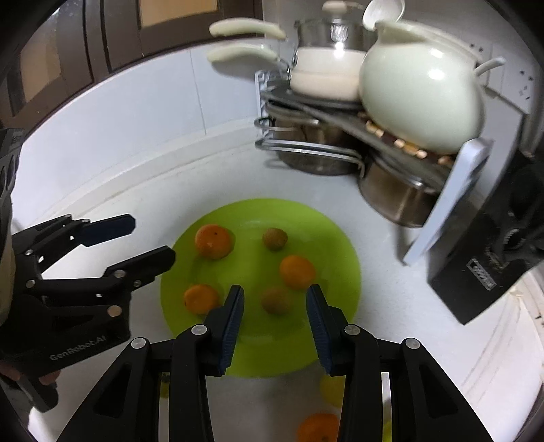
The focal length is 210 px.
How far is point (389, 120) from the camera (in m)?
0.16
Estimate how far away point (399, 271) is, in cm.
22.4
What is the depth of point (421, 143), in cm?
15.5
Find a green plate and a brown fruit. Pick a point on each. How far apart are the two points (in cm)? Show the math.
Green plate: pixel (272, 345), depth ≈ 17.1 cm
Brown fruit: pixel (274, 238), depth ≈ 23.7 cm
Gap in the image plane ≈ 9.7 cm
Depth gap = 23.7 - 17.1 = 6.6 cm
Total distance = √(gap in the image plane² + depth gap²) = √(9.7² + 6.6²) = 11.7 cm
